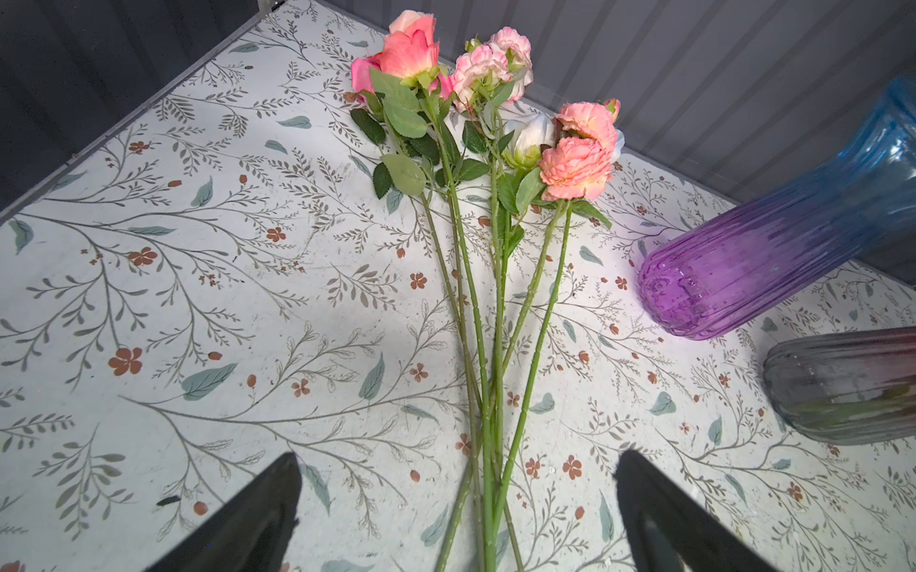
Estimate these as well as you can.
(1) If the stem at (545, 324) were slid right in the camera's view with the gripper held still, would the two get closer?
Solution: no
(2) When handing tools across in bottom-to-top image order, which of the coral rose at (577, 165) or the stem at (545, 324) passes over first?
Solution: the stem
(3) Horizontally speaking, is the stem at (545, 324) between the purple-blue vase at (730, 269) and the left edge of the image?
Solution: yes
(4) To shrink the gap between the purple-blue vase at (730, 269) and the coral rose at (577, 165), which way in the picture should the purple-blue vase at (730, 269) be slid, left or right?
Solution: left
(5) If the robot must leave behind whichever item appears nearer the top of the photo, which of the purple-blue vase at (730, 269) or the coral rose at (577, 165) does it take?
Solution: the purple-blue vase
